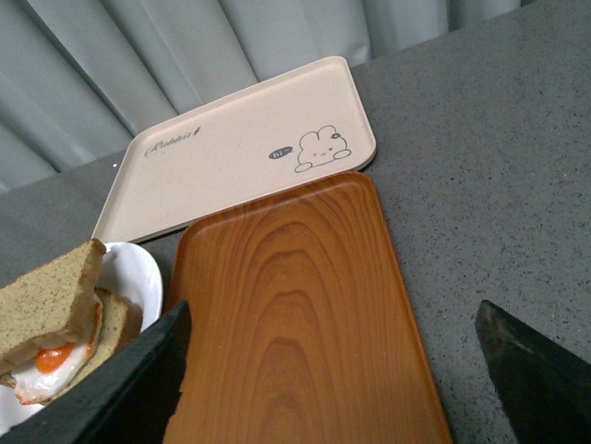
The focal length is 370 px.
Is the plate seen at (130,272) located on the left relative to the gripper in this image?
yep

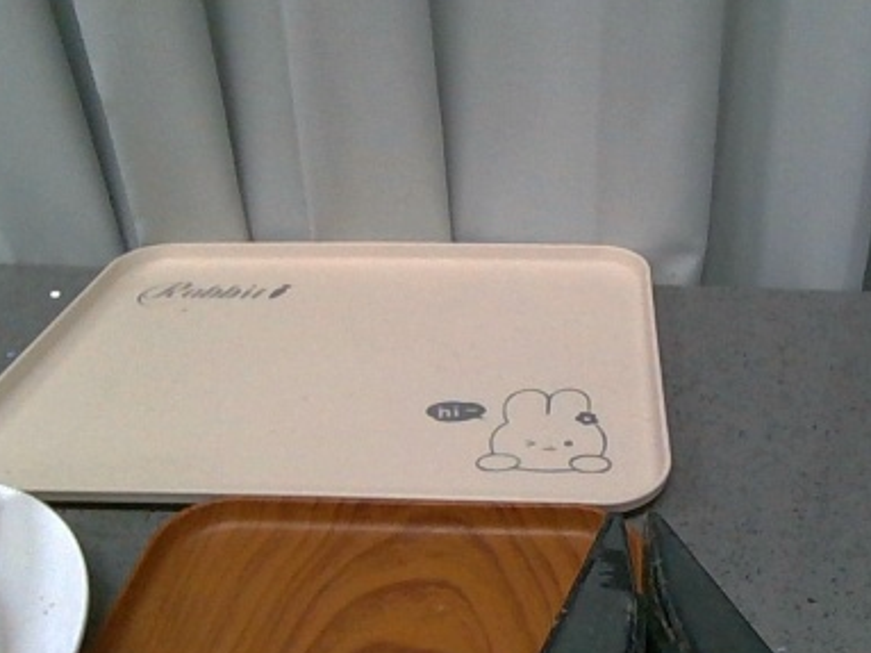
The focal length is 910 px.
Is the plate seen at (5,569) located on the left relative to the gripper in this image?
yep

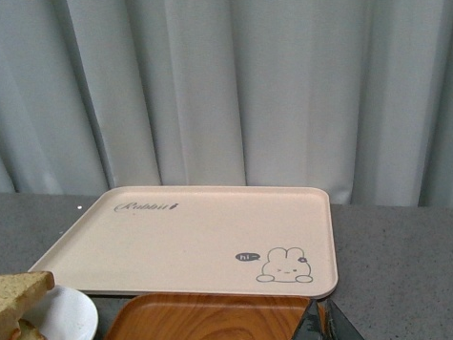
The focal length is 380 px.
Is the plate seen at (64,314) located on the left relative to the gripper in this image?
yep

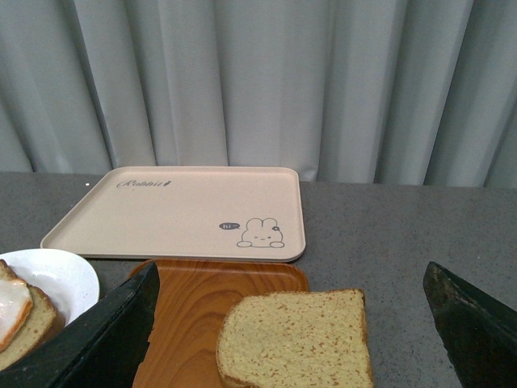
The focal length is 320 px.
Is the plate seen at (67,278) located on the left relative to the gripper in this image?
yep

